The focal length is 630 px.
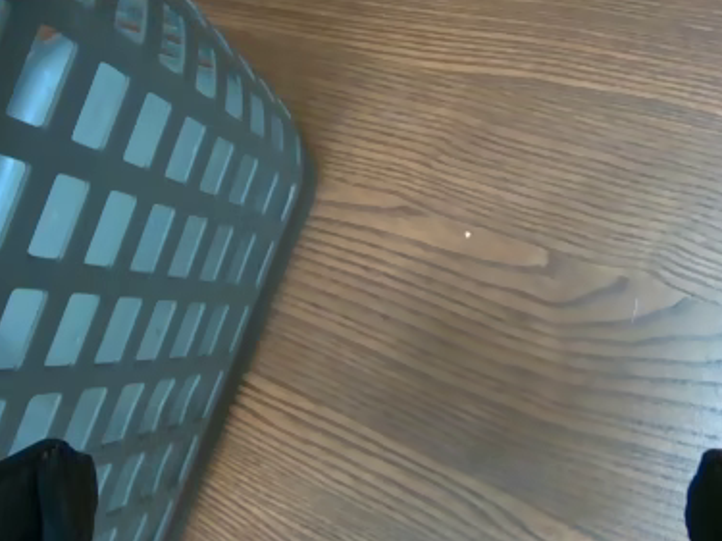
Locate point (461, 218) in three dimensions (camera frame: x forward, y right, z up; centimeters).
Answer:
(33.9, 5.5, 2.8)

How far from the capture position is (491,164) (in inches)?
13.27

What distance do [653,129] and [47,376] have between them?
29.0 cm

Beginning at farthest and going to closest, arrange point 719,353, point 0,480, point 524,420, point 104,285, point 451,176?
point 451,176
point 524,420
point 719,353
point 104,285
point 0,480

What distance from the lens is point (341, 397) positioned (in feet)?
1.15

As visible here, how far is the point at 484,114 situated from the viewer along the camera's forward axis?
1.122 feet

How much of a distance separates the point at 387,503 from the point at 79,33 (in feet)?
0.87

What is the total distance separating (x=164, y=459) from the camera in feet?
1.00

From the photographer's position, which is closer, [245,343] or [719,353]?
[719,353]

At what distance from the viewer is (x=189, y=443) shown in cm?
32.4

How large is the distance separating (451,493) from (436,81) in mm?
226

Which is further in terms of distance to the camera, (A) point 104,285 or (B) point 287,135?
(B) point 287,135

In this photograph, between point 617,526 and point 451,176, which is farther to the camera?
point 451,176

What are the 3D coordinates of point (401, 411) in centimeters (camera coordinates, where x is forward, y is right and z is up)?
(33.8, 2.2, -7.5)

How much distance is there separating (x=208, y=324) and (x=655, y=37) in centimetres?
26.7

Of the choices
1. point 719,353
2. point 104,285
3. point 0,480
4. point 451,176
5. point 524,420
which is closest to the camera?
point 0,480

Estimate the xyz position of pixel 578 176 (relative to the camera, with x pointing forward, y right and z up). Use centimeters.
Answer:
(31.9, 11.3, 4.9)

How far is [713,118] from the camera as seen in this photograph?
298 millimetres

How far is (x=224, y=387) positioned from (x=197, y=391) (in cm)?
3.9

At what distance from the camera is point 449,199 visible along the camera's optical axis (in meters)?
0.34

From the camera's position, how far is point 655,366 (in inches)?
11.60

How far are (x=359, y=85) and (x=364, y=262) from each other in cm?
10.8

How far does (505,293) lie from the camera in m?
0.33
